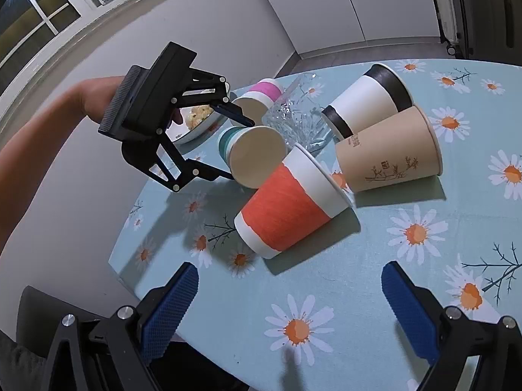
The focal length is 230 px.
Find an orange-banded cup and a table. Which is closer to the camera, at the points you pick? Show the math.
Orange-banded cup: at (287, 212), depth ≈ 18.8 cm
Table: at (480, 215), depth ≈ 15.6 cm
Depths: 15.6 < 18.8
Closer: table
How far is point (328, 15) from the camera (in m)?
1.09
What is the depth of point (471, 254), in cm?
14.6
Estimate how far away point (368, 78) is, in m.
0.22
